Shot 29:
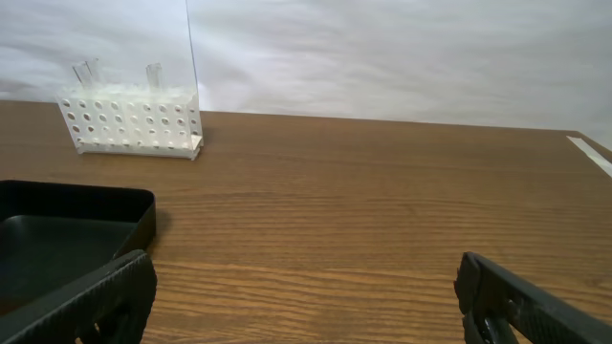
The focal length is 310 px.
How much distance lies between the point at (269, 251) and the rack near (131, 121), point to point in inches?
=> about 11.4 inches
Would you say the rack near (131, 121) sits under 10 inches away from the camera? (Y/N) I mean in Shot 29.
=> N
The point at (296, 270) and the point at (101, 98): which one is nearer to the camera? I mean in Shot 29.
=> the point at (296, 270)
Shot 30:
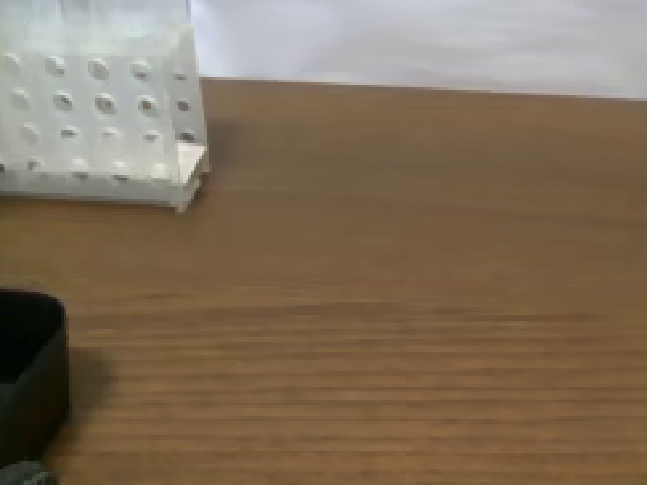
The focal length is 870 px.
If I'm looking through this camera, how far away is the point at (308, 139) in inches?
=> about 22.2 inches
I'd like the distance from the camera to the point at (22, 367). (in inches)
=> about 14.6 inches
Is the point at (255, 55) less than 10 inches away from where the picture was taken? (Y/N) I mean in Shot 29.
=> N
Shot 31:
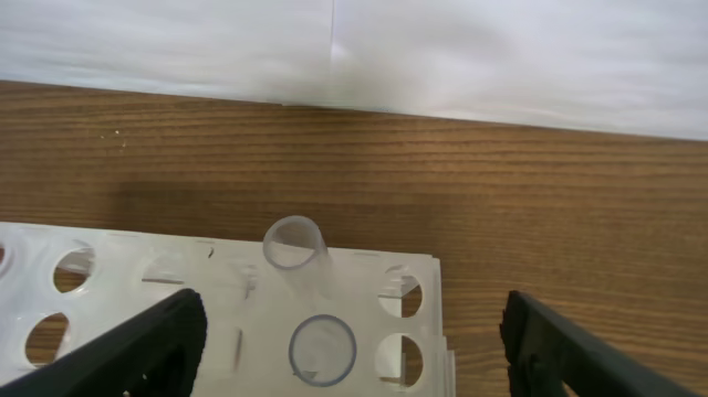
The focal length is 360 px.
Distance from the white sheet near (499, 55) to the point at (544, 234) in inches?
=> about 5.0 inches
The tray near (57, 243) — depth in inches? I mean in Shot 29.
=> about 12.6 inches
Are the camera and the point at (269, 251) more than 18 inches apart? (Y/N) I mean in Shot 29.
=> N
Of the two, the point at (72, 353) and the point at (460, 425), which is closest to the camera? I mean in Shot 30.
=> the point at (460, 425)
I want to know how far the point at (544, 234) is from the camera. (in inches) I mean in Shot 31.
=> about 10.0 inches
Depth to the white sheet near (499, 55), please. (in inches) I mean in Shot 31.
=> about 9.3 inches
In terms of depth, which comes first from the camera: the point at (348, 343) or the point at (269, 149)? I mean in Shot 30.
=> the point at (348, 343)
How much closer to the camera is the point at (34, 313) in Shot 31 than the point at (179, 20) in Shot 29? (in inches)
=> 16.3 inches
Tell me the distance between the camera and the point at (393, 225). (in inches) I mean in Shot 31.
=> about 9.7 inches
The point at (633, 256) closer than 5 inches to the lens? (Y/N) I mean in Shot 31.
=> N
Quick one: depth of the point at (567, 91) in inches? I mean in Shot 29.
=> about 23.5 inches
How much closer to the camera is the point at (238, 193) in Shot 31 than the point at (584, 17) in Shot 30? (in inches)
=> 13.3 inches
